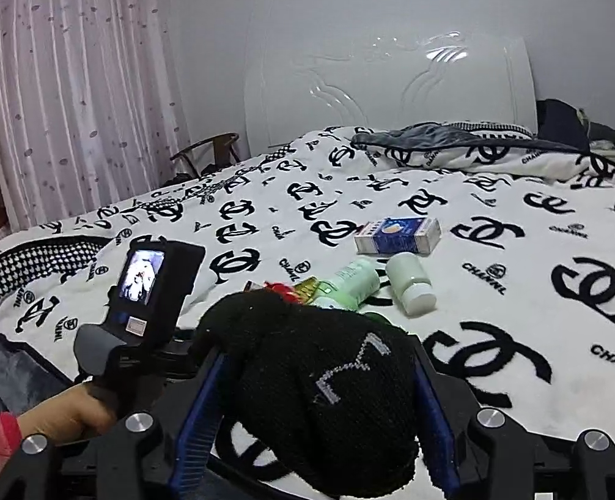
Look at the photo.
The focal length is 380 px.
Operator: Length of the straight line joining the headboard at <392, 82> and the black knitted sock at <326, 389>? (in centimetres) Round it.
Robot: roughly 216 cm
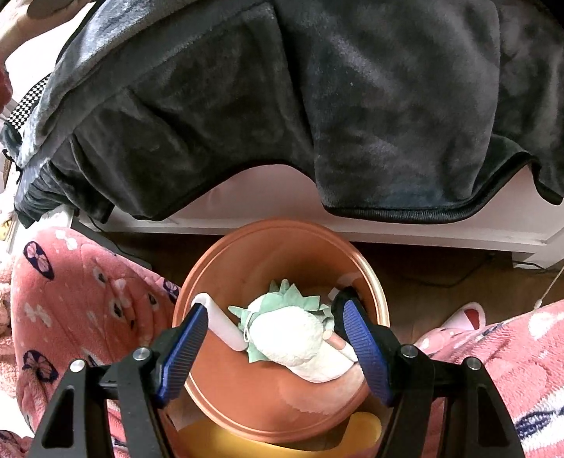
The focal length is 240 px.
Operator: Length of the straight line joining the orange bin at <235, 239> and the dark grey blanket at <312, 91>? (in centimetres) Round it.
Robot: roughly 20 cm
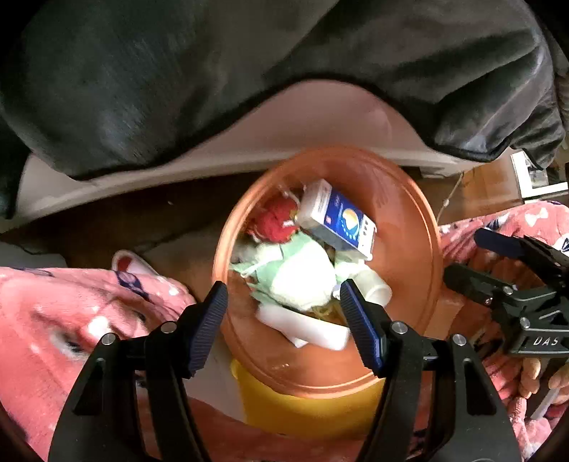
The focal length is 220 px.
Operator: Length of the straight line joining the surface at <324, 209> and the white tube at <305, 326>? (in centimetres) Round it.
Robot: roughly 13 cm
